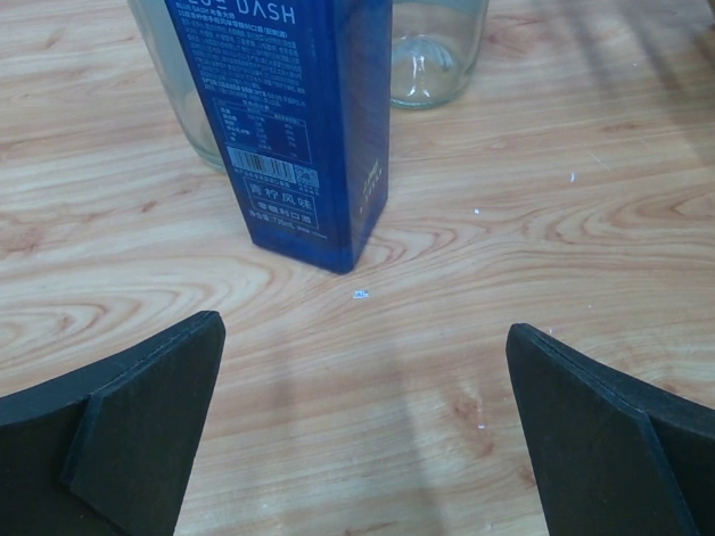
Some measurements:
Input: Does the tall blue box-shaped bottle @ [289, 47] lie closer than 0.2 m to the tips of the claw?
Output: yep
